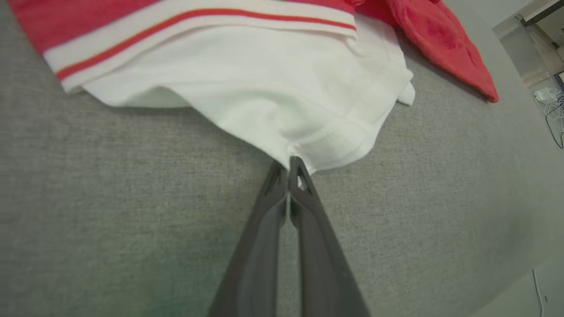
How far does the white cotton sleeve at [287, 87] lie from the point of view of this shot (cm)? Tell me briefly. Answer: Looks like 11.0 cm.
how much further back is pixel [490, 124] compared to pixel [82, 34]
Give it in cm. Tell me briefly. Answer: It's 14.4 cm deeper.
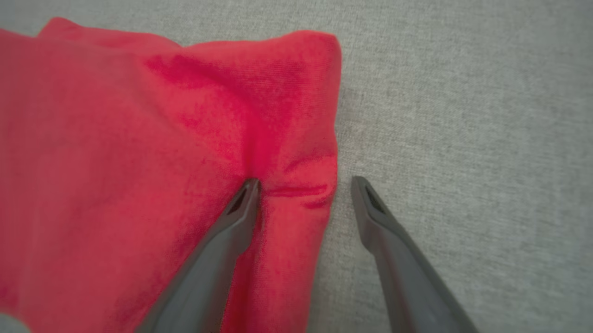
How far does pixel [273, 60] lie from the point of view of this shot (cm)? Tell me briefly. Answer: Looks like 8.8 cm.
